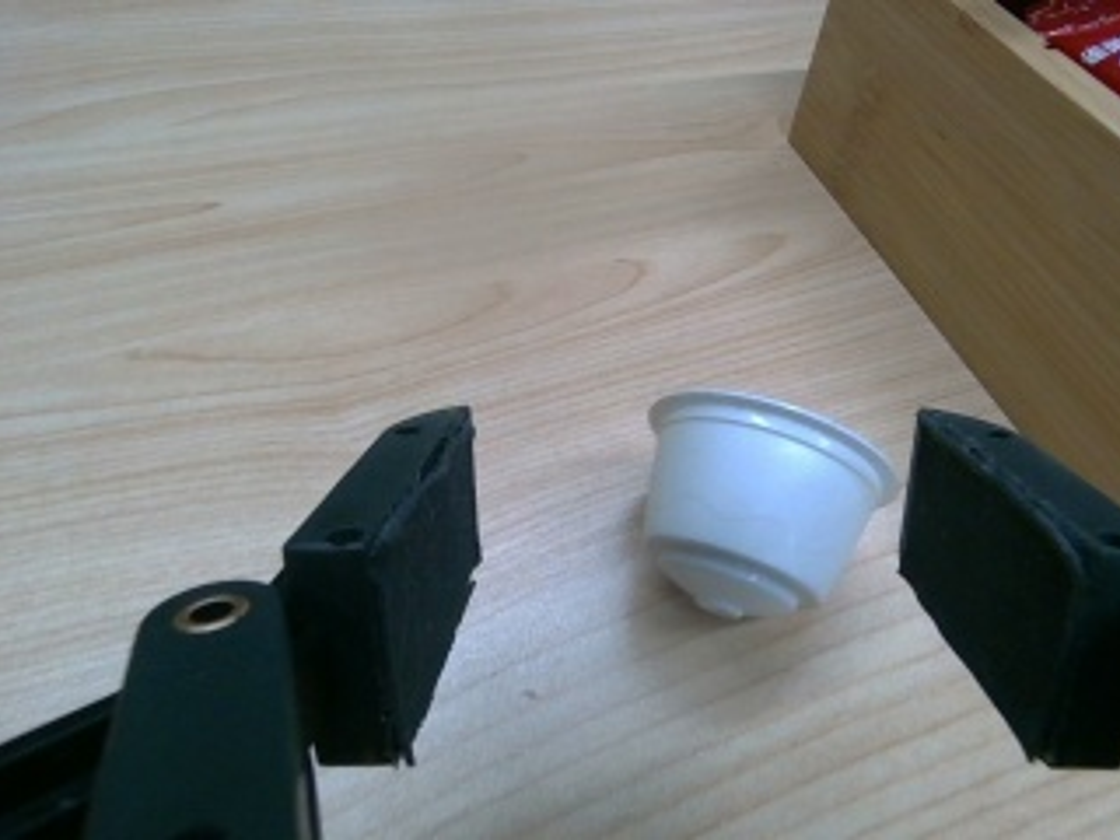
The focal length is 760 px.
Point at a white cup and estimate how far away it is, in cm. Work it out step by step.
Pixel: (771, 481)
Edges: (649, 499), (869, 515)
Span in the image = sqrt((869 - 649)**2 + (515 - 499)**2) = 221 px
Actual span ~ 4.3 cm
Distance = focal length * actual span / span in the image = 760 * 4.3 / 221 = 14.8 cm
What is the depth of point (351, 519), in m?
0.073
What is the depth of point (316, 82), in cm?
27.6
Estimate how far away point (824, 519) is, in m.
0.144
